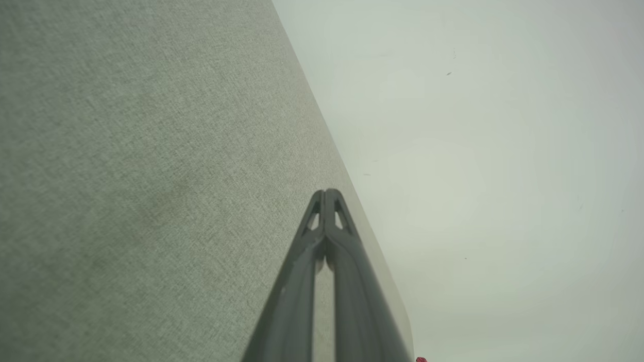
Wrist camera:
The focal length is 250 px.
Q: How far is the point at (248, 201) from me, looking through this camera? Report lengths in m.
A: ~0.22 m.
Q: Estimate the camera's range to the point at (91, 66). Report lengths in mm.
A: ~135 mm.
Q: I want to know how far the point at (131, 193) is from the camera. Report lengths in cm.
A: ~14 cm.
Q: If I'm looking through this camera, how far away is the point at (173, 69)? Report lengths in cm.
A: ~18 cm.
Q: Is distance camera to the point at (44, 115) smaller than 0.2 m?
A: Yes.
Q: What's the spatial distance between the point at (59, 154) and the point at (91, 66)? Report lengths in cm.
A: ~6 cm.
